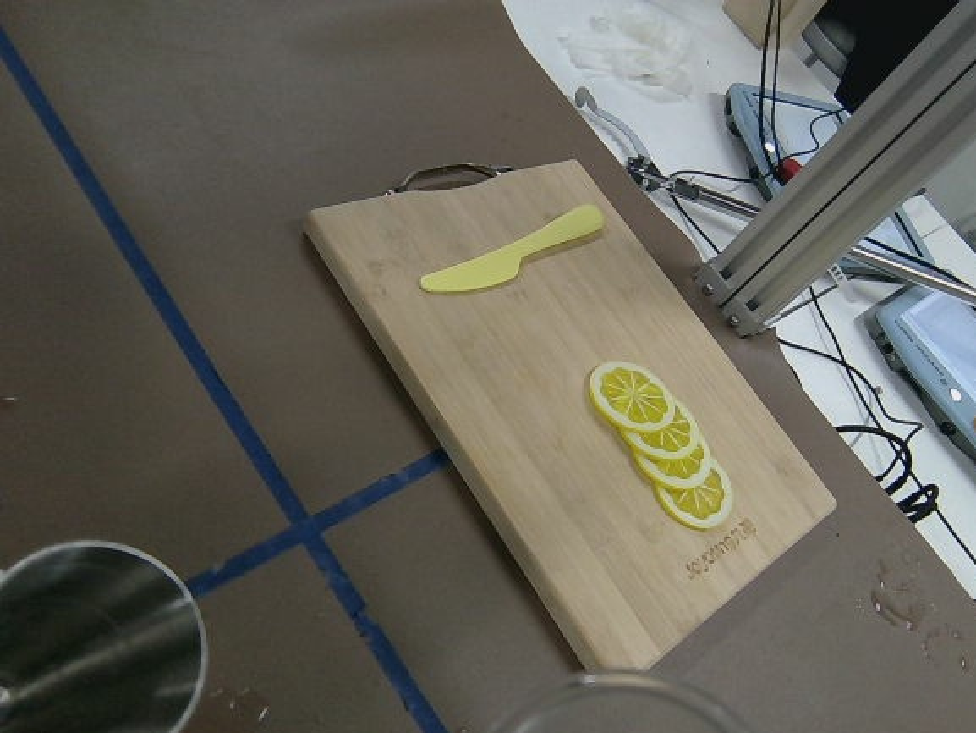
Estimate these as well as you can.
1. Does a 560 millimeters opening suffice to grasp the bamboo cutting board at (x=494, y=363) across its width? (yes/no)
yes
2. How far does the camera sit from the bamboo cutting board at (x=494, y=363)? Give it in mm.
477
